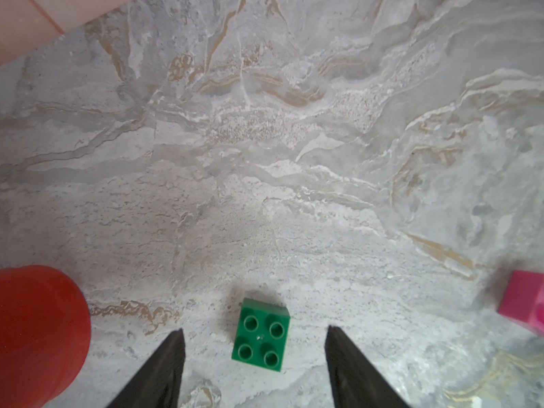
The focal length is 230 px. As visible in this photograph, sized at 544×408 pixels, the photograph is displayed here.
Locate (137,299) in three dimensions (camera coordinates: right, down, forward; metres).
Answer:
(-0.096, 0.064, 0.156)

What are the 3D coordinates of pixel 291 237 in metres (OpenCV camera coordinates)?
(0.013, 0.023, 0.167)

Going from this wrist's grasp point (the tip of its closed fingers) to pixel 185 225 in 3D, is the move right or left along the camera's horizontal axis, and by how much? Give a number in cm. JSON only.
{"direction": "left", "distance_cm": 5.7}

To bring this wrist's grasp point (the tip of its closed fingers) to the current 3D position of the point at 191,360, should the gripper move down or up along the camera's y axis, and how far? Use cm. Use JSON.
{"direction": "down", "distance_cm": 4.9}

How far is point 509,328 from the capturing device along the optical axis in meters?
0.17

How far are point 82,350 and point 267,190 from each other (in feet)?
0.54

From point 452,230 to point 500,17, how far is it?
0.537 feet

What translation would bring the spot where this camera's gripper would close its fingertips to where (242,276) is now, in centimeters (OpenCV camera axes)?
(-1.4, -0.3, 6.7)

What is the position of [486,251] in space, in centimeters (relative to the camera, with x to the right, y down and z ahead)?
(15.0, 3.2, 17.2)

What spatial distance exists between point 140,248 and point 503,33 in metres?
0.32

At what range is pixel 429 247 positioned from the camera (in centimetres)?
17.1

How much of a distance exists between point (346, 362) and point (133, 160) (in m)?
0.18

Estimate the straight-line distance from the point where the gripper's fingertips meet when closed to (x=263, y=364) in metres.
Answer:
0.06

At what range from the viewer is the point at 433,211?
0.17m

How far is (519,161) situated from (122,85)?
30.4cm

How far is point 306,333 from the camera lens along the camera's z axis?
0.521 ft

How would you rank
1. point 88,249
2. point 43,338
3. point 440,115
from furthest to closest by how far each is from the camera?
point 440,115, point 88,249, point 43,338

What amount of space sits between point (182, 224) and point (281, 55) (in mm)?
145

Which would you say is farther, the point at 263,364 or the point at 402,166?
the point at 402,166

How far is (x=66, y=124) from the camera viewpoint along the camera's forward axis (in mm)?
169

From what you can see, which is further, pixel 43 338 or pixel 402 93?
pixel 402 93

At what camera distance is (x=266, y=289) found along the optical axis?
161mm

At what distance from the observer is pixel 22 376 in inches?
4.16

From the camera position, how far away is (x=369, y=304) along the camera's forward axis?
0.536 ft

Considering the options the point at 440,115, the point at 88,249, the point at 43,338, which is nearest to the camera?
the point at 43,338

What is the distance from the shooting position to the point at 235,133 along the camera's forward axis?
6.86 inches
